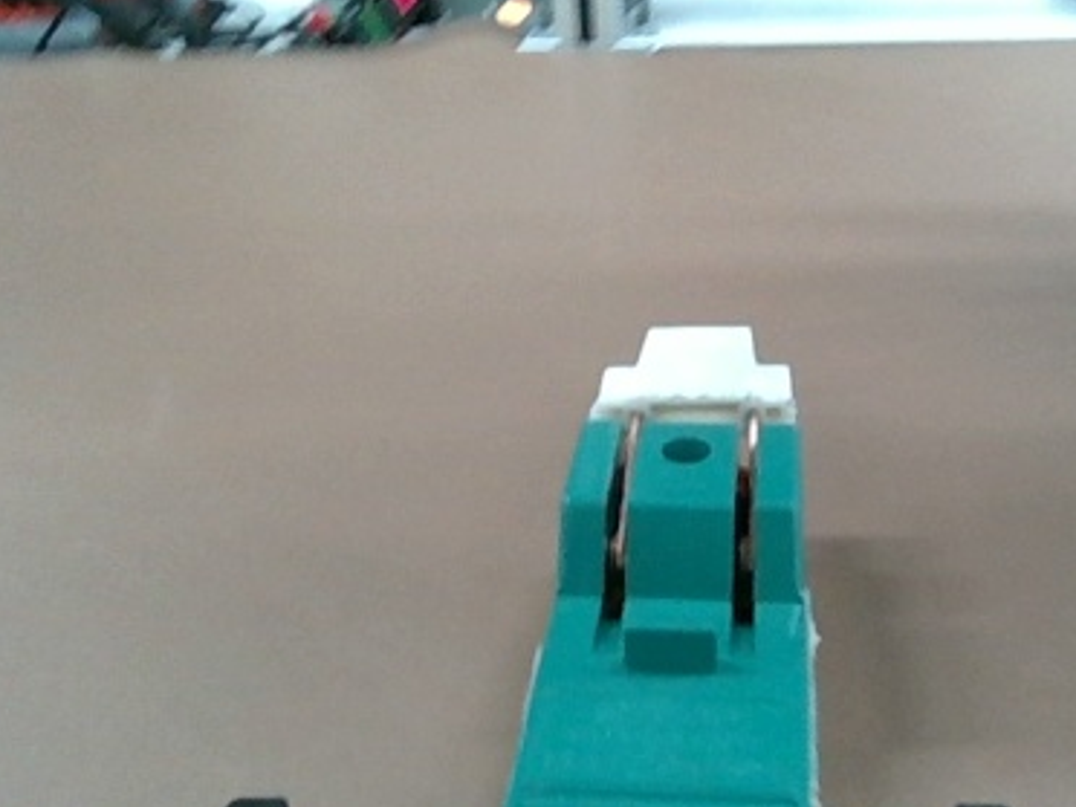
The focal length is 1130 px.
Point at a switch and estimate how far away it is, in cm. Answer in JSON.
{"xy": [669, 779], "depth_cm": 15.8}
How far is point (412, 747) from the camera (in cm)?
20.5
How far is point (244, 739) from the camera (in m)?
0.207
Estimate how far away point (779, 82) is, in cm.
60.4
